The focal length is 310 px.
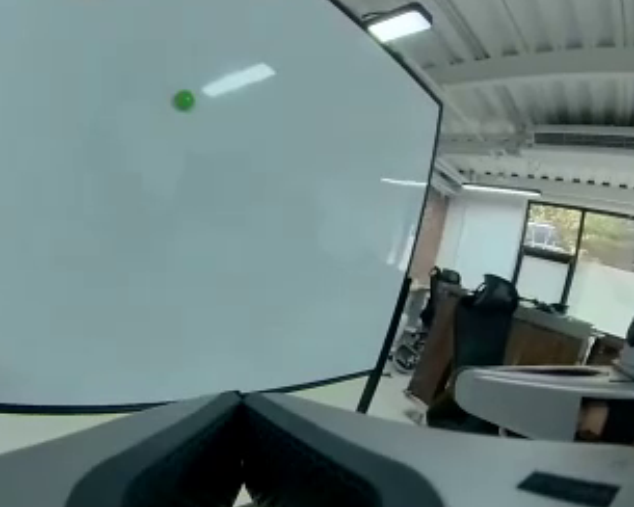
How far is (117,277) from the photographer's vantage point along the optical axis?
420mm

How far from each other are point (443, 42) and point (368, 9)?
29.38 inches

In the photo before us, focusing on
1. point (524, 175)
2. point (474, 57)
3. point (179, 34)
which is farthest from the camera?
point (524, 175)

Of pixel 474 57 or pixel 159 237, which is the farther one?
pixel 474 57

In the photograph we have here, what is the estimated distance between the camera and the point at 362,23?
68.6 cm

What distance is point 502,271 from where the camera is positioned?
4.842 meters

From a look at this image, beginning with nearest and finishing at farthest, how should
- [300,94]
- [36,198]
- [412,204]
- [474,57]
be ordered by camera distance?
[36,198]
[300,94]
[412,204]
[474,57]

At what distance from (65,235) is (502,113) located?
4.266 m

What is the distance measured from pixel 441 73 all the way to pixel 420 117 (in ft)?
8.024

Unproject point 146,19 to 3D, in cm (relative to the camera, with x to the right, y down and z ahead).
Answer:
(-24.0, -35.5, 35.3)

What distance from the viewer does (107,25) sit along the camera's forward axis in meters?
0.316

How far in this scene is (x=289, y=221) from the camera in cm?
64.8

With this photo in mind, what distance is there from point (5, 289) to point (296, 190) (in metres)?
0.545

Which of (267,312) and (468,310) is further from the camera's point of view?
(468,310)

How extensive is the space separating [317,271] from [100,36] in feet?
2.056

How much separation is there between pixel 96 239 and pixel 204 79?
31.2 centimetres

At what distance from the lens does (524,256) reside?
495.9cm

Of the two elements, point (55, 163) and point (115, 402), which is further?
point (115, 402)

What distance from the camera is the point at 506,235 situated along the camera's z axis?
4.889 m

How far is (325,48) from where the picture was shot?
615 millimetres

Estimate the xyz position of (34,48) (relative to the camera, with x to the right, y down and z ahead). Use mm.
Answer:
(-357, -273, 256)

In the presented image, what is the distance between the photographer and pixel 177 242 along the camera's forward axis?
48.1 centimetres

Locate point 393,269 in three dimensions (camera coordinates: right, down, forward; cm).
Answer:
(24.2, 4.9, 100.3)
